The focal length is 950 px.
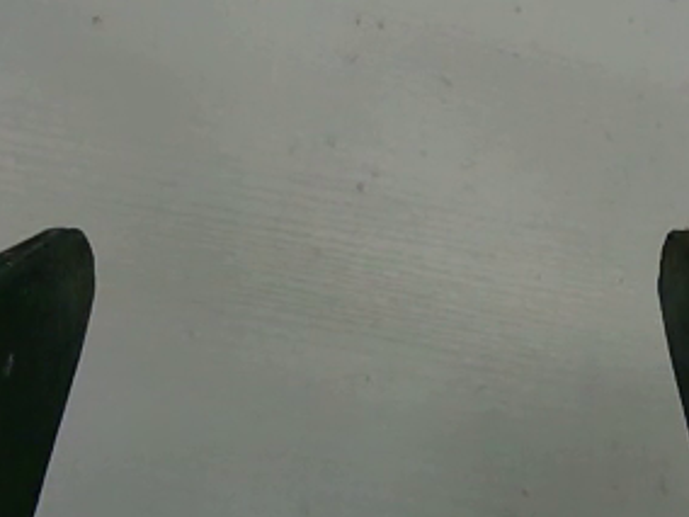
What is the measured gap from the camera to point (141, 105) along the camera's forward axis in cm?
31.1

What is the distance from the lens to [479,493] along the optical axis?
1.042 feet

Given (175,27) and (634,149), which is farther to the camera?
(634,149)

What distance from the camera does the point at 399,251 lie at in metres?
0.321

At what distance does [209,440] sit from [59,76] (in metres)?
0.125

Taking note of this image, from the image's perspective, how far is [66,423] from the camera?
0.297 m

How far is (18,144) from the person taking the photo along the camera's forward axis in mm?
303

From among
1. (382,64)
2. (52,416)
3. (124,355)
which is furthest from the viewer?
(382,64)

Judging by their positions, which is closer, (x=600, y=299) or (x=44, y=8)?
(x=44, y=8)

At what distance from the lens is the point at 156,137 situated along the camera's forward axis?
12.23 inches

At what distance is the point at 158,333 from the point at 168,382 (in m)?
0.015

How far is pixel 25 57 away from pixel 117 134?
1.52 inches

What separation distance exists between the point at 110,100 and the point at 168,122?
20 mm

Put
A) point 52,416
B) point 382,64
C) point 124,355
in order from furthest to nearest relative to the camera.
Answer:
point 382,64 → point 124,355 → point 52,416

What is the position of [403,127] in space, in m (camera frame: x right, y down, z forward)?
(0.021, -0.046, 0.326)

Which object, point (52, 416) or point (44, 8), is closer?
point (52, 416)

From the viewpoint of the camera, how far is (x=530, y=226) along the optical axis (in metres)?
0.331

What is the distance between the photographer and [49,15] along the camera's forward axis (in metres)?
0.309

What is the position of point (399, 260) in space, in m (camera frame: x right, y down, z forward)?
(0.019, 0.000, 0.321)

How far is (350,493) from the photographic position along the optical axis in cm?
31.0

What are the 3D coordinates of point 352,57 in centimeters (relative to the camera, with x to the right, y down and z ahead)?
(0.3, -7.0, 32.6)

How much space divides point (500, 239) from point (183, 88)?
0.392 ft

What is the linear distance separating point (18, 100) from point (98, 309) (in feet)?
0.233
